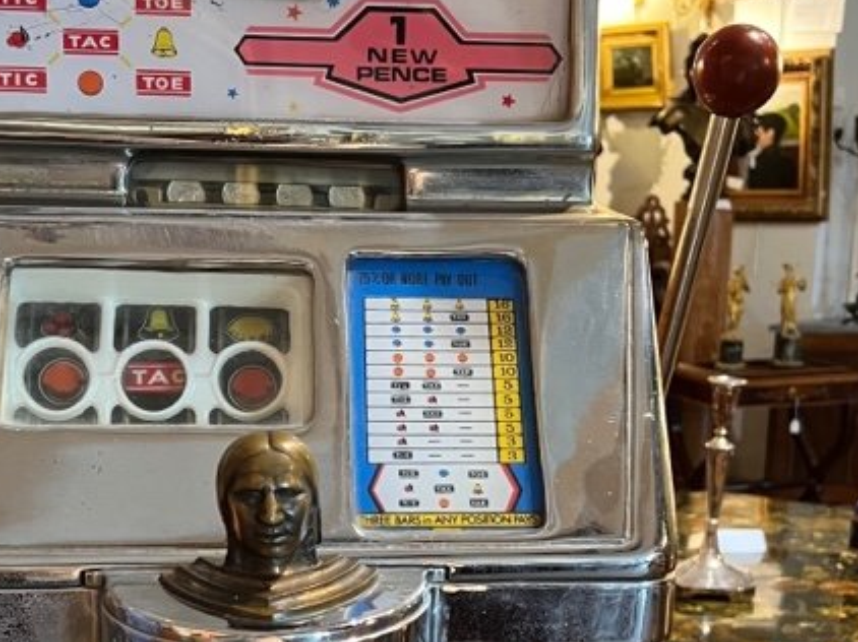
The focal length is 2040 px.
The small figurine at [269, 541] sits 91.7 centimetres from the camera.
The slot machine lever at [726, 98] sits 112.1 centimetres from the camera.
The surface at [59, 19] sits 101.9 centimetres from the camera.
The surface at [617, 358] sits 100.7 centimetres from the camera.
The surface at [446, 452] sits 99.3 centimetres from the camera.
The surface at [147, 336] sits 101.3 centimetres from the camera.
